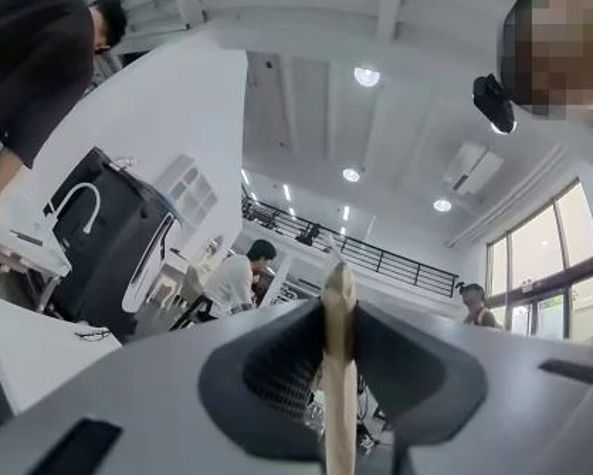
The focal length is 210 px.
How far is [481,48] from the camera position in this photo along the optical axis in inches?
28.05

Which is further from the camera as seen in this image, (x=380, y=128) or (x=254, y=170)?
(x=254, y=170)

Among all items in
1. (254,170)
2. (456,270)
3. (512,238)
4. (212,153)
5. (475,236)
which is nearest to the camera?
(212,153)

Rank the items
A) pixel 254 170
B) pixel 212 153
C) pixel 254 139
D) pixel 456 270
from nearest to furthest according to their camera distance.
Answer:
1. pixel 212 153
2. pixel 456 270
3. pixel 254 139
4. pixel 254 170

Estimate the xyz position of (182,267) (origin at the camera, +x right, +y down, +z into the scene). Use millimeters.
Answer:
(-1510, 420, 2794)

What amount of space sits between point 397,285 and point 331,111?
5.51m

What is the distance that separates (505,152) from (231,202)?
6.28 metres

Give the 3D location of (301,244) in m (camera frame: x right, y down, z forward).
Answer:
(0.147, 0.224, 6.697)

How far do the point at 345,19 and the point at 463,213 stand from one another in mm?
6958

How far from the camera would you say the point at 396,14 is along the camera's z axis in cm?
79.3

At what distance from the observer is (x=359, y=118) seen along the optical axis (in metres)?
5.13

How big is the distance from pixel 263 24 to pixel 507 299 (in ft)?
20.94

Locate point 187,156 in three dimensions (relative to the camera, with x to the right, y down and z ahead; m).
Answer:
(-1.525, -1.052, 2.731)

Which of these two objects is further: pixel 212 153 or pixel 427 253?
pixel 427 253

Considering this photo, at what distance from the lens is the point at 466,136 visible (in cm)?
372.1

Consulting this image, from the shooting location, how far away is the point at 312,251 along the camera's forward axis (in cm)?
656.7

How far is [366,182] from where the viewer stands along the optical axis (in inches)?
278.19

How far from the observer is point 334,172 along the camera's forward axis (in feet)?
24.55

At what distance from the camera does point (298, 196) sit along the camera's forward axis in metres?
8.67

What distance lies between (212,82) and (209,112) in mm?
420

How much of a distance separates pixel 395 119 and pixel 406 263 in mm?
4494

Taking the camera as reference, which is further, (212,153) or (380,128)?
(380,128)

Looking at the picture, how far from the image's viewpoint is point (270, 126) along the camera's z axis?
6.88 metres
